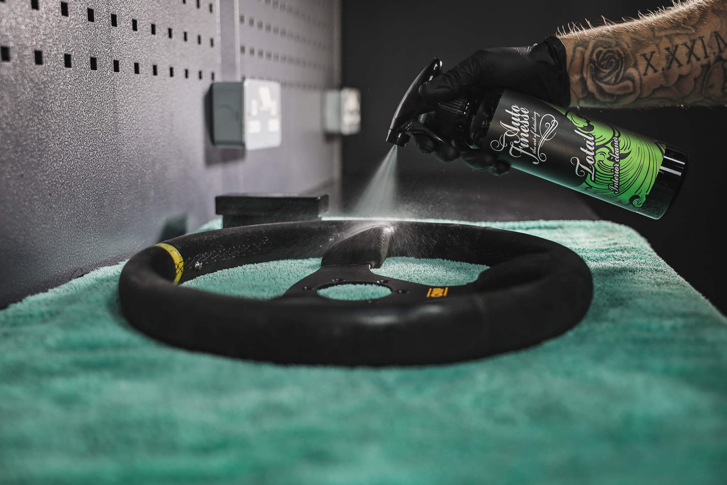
How wide is the black nitrile glove from the gripper's point of view in cm?
Just about 11.5 centimetres.

need width of the spray bottle
Use cm.
6.3 centimetres, roughly.

Ranking the steering wheel rim and the spray nozzle by distance from the camera, which comes out farther?
The spray nozzle is further away.

Quick one: depth of the spray bottle in cm?
70.3 centimetres or so.

how far is it the black nitrile glove seen at (x=493, y=75) to the steering wheel rim seen at (x=358, y=329)
Use cm.
35.8 centimetres

Need to know how long the spray bottle is before moving on. Use cm.
I'd guess 25.6 centimetres.

What's the distance from my viewpoint to the black block on bench in cm?
89.7 centimetres, roughly.

